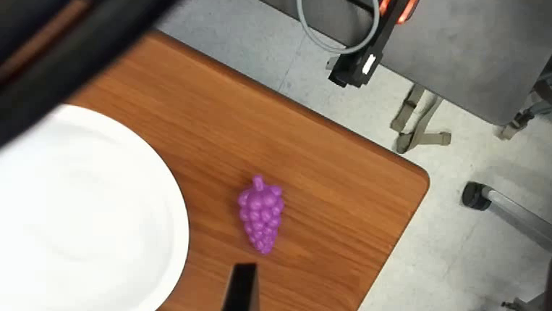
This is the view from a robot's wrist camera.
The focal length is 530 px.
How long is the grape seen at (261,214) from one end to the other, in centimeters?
6.5 cm
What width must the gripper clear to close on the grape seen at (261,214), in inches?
1.6 in
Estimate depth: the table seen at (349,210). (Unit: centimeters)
54.2 cm
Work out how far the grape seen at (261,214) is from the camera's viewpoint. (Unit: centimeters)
49.9 cm
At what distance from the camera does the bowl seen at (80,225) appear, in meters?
0.509 m
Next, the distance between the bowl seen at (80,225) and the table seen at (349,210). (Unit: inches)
10.3 in
